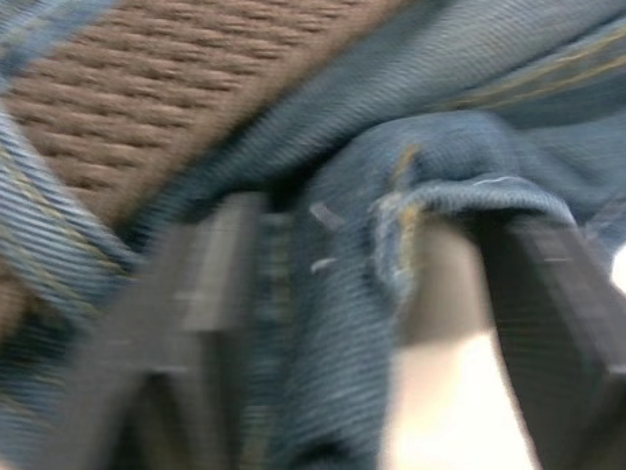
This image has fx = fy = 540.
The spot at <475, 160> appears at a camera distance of 3.5 inches.
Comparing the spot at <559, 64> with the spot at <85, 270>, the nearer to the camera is the spot at <85, 270>.
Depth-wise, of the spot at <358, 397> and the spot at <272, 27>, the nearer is the spot at <358, 397>.
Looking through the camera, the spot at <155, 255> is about 2.9 inches away.
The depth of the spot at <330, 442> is 2.6 inches.
